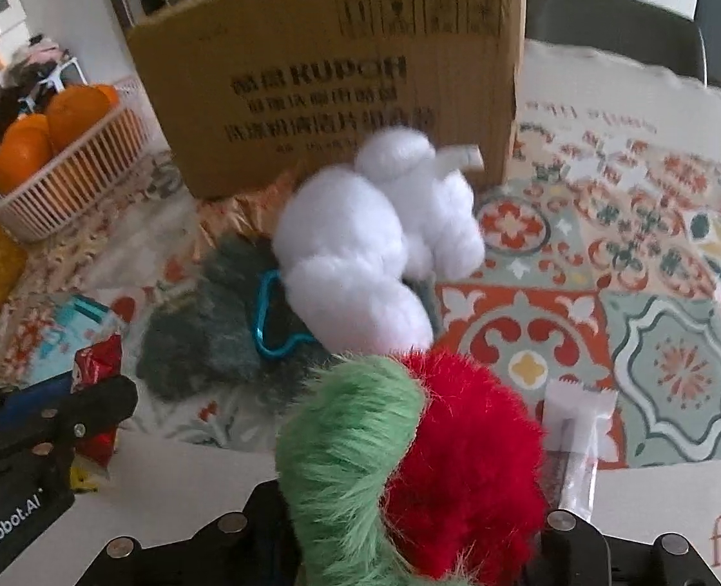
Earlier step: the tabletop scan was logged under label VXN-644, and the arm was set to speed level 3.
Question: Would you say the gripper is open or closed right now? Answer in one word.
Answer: Open

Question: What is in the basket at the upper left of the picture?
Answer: Orange fruit

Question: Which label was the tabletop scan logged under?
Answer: VXN-644

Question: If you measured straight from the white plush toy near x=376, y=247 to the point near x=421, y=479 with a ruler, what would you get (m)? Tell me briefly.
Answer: ~0.094 m

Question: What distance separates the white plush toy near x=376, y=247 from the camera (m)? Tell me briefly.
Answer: Close to 0.147 m.

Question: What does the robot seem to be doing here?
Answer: It seems to be handling a fluffy red and green item above a cluttered table.

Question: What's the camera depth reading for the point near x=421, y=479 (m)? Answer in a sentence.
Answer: The point near x=421, y=479 sits about 0.069 m away.

